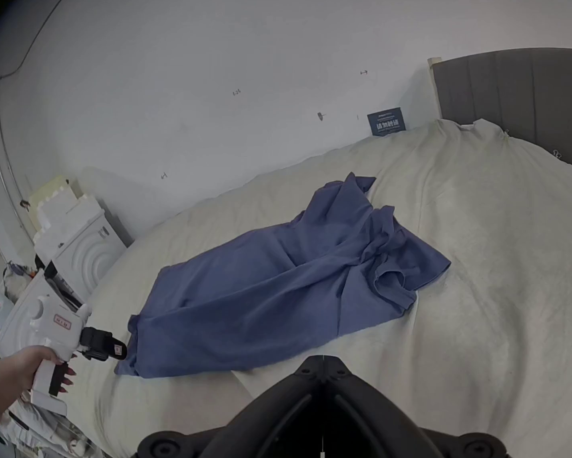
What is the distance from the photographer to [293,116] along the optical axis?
1.063 meters

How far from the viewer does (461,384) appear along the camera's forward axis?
0.412 ft

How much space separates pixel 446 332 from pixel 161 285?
62.1 centimetres

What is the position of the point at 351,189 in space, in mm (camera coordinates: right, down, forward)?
(132, -82, 448)

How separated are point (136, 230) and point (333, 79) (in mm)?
1663

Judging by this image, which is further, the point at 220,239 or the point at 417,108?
the point at 417,108

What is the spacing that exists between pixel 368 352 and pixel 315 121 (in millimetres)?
1088

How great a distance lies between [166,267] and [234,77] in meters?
0.953

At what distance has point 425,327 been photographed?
0.193 metres

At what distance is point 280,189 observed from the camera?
2.585 ft

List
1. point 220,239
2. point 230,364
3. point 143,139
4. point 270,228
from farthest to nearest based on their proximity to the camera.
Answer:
1. point 143,139
2. point 220,239
3. point 270,228
4. point 230,364

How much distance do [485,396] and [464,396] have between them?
0.021m

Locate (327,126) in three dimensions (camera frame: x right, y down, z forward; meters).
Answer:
(0.191, -0.518, 1.064)

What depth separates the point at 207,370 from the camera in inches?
10.69

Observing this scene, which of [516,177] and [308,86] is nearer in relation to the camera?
[516,177]

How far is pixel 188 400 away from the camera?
0.799ft

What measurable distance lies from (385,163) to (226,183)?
3.088ft

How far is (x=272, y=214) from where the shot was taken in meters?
0.608

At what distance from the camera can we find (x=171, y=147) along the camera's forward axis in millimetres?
1214

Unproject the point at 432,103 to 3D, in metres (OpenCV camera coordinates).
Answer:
(0.700, -0.674, 0.886)

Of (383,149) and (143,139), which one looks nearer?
(383,149)

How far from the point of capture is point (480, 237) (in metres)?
0.240

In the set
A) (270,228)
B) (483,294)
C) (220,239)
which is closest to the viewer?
(483,294)
